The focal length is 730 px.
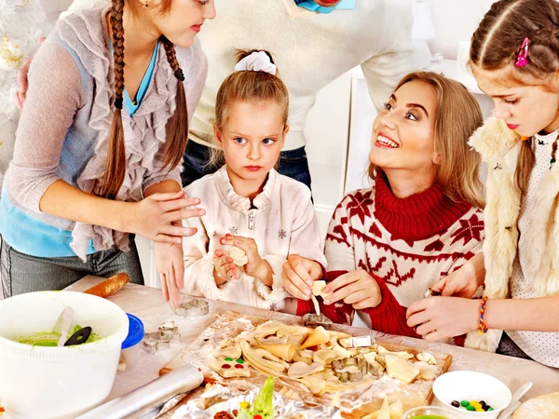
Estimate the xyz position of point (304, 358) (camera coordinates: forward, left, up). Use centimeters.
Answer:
(142, -5, -29)

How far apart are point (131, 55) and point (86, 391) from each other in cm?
74

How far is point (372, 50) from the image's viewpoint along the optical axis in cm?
164

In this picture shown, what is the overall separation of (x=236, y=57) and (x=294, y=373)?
2.50ft

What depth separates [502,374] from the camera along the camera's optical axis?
1415 millimetres

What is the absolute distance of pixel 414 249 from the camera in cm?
168

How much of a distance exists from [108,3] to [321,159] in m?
0.60

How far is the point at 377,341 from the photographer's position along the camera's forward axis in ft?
5.00

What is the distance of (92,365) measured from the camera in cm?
121

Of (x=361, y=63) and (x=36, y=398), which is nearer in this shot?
(x=36, y=398)

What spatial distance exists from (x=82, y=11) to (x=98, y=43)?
86mm

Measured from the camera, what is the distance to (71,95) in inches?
58.5

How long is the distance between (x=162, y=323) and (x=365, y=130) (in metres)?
0.64

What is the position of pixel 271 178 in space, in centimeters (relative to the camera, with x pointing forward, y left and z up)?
(176, 2, 8)

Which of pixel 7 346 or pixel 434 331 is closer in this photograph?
pixel 7 346

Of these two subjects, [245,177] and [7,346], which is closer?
[7,346]

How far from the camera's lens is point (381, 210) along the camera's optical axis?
171 cm

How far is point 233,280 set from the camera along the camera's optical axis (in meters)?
1.74

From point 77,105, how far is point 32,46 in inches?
24.9

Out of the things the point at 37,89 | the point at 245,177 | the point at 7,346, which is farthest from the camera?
the point at 245,177

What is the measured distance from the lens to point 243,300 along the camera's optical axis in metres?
1.78

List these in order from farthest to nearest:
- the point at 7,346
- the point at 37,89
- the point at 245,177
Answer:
the point at 245,177
the point at 37,89
the point at 7,346

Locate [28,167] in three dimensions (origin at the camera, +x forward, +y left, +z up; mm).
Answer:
(1532, 531, 90)
